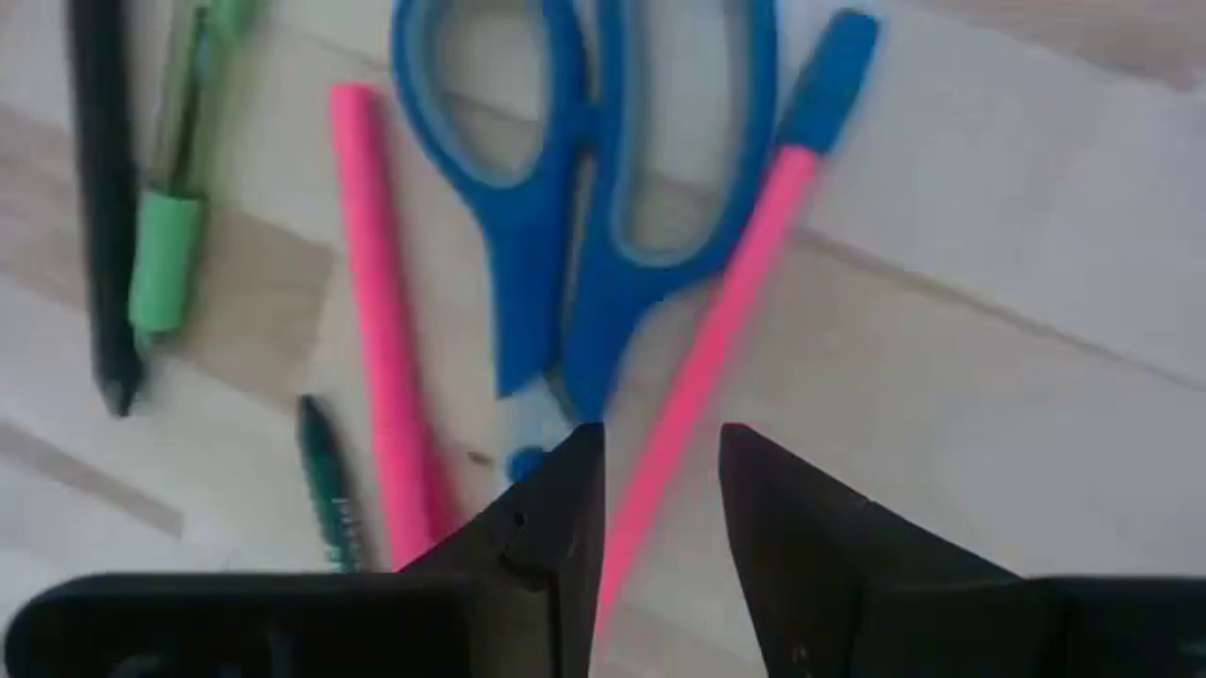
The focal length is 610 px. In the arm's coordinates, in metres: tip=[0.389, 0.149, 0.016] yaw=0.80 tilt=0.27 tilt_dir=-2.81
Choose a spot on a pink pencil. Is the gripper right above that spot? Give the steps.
Pink pencil: at (707, 358)
Going straight down, the gripper lands at: (678, 409)
Error right in the image ≈ 0.006 m
Error up in the image ≈ 0.011 m
Image right, in the arm's axes = (cos(yaw), sin(yaw)) = (cos(0.80), sin(0.80)) = (0.697, 0.717)
Image up, in the arm's axes = (-sin(yaw), cos(yaw)) = (-0.717, 0.697)
Move = error right · image right + error up · image up = 0.006 · (0.697, 0.717) + 0.011 · (-0.717, 0.697) = (-0.004, 0.012) m
Target = tip + move = (0.389, 0.149) + (-0.004, 0.012) = (0.385, 0.161) m
Distance to move = √((-0.004)² + 0.012²) = 0.013 m
Lined up (within 0.02 m)? 0.013 < 0.02, so yes
